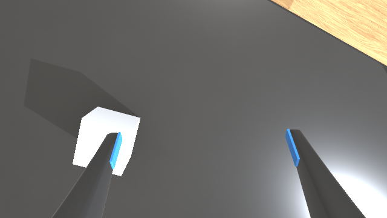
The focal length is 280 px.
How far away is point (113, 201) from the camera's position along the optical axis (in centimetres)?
27.6

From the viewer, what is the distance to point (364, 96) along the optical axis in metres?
0.256

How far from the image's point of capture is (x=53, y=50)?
24.2 centimetres

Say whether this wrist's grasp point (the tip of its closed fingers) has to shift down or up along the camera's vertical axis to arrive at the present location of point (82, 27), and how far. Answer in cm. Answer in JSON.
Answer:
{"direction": "up", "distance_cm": 8.1}

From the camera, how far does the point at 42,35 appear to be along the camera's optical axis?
23.9 cm

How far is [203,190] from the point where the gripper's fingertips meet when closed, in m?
0.163

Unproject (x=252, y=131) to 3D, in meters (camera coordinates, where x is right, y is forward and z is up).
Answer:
(0.055, 0.262, -0.021)

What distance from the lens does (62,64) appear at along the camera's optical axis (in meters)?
0.245

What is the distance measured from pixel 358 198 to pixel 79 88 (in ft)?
0.943

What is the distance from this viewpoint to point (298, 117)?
26.0 centimetres

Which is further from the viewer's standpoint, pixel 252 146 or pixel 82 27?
pixel 252 146

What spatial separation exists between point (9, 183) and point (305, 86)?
0.292 m

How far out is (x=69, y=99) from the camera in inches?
9.92

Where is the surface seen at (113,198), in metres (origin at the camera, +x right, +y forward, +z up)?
(-0.078, 0.275, -0.087)

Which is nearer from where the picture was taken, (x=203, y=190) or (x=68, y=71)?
(x=68, y=71)

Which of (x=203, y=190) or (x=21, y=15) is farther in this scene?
(x=203, y=190)

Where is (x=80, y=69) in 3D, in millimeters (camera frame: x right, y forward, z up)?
(-99, 246, 34)

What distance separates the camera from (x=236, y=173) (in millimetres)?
272

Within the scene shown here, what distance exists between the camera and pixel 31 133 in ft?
0.848

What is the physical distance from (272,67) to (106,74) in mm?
146

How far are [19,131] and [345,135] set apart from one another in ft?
0.993

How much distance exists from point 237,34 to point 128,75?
10.2cm

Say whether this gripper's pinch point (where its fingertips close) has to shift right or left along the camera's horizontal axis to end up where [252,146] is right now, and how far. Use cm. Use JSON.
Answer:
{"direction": "right", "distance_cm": 5.2}

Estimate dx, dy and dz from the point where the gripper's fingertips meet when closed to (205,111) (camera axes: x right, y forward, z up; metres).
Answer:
(0.007, 0.129, 0.009)

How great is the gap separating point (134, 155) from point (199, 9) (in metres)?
0.143
